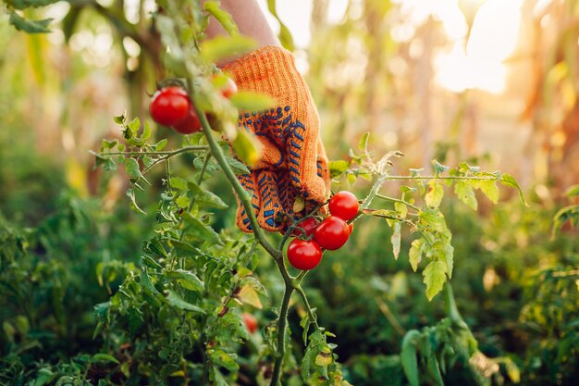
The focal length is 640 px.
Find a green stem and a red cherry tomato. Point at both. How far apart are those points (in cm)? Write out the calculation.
Green stem: at (233, 180), depth ~ 56.4 cm
Red cherry tomato: at (169, 105), depth ~ 52.0 cm
Difference in the image plane ~ 7.7 cm
Depth difference = 56.4 - 52.0 = 4.4 cm
Total distance = sqrt(difference in the image plane**2 + depth difference**2) = sqrt(7.7**2 + 4.4**2) = 8.9 cm
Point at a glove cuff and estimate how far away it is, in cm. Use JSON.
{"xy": [269, 74], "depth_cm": 70.6}
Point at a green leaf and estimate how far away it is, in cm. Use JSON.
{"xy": [225, 47], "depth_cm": 47.7}
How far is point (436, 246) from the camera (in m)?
0.65
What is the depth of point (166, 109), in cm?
51.9
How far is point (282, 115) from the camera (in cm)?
70.2
